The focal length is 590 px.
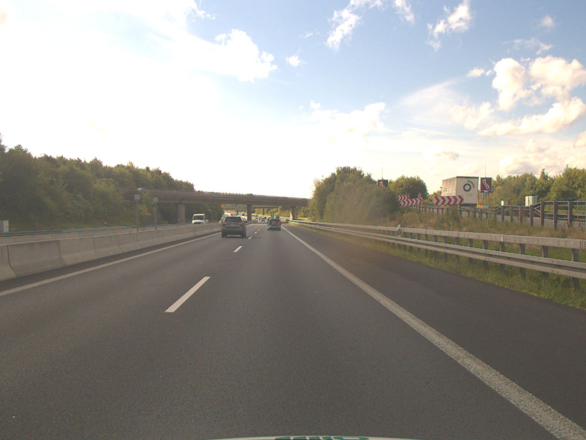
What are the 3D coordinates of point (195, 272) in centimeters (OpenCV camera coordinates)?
(-276, 143, 1678)

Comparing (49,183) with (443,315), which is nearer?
(443,315)

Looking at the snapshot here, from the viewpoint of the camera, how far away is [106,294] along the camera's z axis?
11.7 m

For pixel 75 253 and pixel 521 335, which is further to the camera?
pixel 75 253

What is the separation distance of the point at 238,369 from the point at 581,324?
5.72 metres

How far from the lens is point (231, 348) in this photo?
7.09 meters

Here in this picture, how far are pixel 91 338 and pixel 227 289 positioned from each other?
5442mm

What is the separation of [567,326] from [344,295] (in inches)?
177

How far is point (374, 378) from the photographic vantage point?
583cm

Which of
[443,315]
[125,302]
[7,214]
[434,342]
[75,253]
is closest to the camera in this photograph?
[434,342]

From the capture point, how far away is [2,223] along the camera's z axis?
56139 millimetres

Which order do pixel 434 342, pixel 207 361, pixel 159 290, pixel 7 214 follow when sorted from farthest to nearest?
pixel 7 214 > pixel 159 290 > pixel 434 342 > pixel 207 361

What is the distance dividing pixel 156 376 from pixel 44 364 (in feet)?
4.34

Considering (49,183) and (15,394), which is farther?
(49,183)

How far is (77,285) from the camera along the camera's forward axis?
13.1 meters

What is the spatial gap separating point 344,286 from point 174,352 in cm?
733

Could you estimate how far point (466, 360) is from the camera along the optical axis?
651 centimetres

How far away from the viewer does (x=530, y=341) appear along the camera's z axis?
772 centimetres

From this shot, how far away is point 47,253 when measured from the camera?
1695cm

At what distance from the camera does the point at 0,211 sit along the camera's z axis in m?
60.0

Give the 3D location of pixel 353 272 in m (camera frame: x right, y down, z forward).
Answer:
(1.77, 1.47, 17.34)

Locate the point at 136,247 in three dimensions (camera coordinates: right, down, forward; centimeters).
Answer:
(-732, 122, 2761)

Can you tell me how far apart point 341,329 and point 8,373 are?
4.25m
